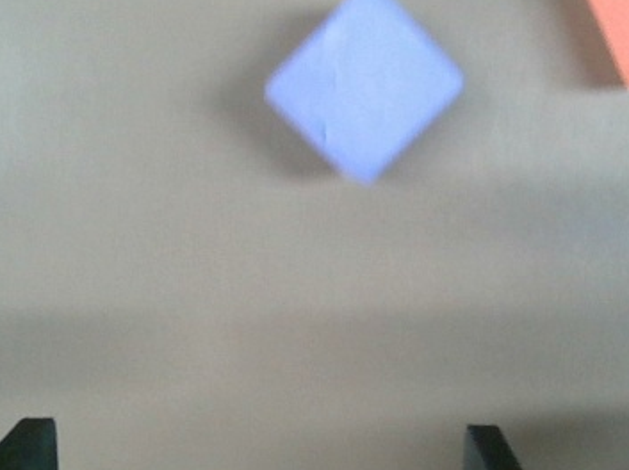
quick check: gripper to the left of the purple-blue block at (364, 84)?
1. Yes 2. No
1
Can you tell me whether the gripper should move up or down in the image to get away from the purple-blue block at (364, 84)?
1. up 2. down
2
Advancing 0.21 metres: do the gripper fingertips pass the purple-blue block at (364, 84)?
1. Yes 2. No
1
